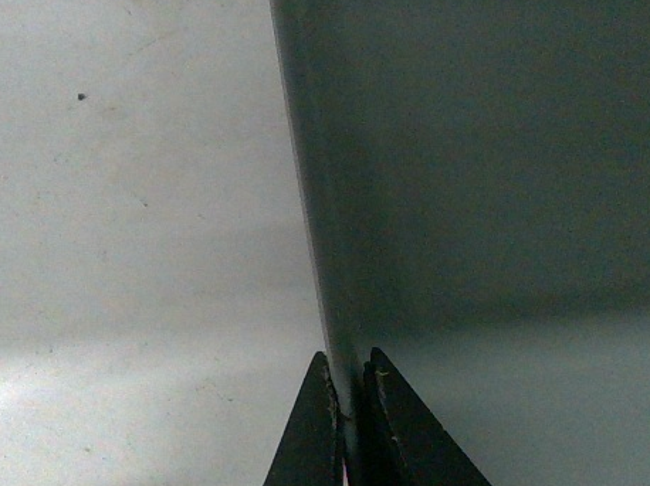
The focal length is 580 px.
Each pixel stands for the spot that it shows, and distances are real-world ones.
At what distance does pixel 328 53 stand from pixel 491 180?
0.178ft

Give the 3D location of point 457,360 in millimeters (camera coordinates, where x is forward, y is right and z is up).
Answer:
(111, 25, -23)

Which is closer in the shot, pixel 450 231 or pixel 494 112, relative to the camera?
pixel 450 231

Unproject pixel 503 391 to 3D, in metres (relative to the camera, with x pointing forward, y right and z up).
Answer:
(0.110, 0.033, -0.028)

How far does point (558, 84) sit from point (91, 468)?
150mm

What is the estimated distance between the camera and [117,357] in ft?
0.426

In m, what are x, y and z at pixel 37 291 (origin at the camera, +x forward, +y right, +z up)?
(0.136, -0.071, -0.012)

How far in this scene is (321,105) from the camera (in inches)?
5.61

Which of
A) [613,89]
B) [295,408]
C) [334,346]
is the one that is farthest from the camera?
[613,89]

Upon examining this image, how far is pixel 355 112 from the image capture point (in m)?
0.142

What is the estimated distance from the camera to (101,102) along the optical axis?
6.58 inches

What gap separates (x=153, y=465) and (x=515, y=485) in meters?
0.072

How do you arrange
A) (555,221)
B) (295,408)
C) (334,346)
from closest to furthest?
1. (295,408)
2. (334,346)
3. (555,221)

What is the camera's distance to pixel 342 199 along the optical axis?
12.8 centimetres

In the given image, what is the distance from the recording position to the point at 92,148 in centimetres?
15.9

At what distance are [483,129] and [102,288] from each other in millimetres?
102

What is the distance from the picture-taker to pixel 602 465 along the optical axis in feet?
0.345

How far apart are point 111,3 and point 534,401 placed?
0.176 metres

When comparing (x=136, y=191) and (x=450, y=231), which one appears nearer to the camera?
(x=450, y=231)

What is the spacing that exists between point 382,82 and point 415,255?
0.167ft

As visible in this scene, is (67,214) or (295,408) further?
(67,214)

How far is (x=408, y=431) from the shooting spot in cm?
7.7

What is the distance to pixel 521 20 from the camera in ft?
0.549
